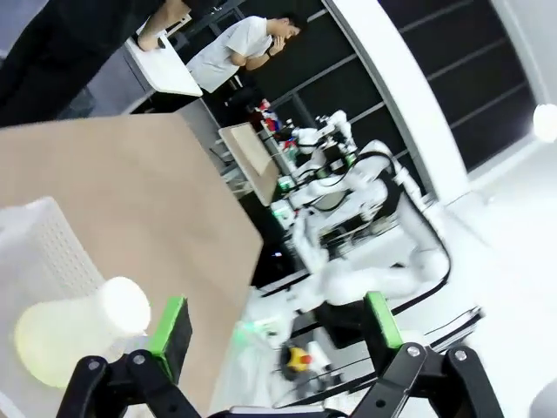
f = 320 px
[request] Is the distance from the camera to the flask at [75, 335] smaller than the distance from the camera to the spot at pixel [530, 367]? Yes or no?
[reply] yes
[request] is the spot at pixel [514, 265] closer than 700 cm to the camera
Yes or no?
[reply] yes
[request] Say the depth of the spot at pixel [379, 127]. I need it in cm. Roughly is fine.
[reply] about 495 cm
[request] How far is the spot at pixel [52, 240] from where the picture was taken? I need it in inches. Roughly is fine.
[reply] about 13 in
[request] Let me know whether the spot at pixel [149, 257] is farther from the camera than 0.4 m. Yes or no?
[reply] yes
